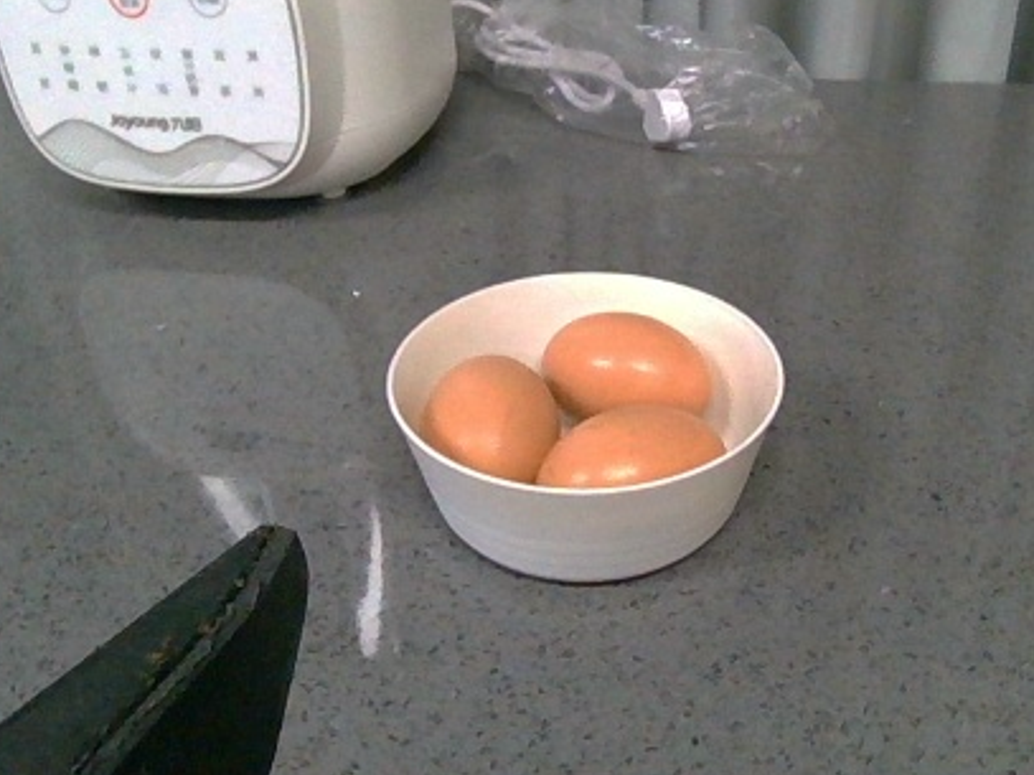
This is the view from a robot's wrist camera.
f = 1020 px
Teleop here, how wide is the white bowl at 547,532 so I can set the jaws? Use a full sentence.

For the white bowl at 547,532, the width is 10.9 cm.

What depth does the camera see the white bowl at 547,532 at? Use a full sentence.

The depth of the white bowl at 547,532 is 27.3 cm.

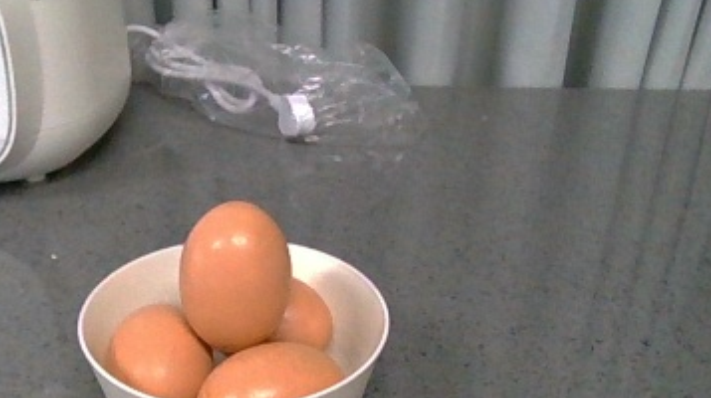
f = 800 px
Teleop here, how wide is the topmost egg at 237,267 so I can set the jaws? Use a full sentence.

For the topmost egg at 237,267, the width is 4.2 cm.

What depth does the camera see the topmost egg at 237,267 at? Use a full sentence.

The depth of the topmost egg at 237,267 is 28.8 cm.

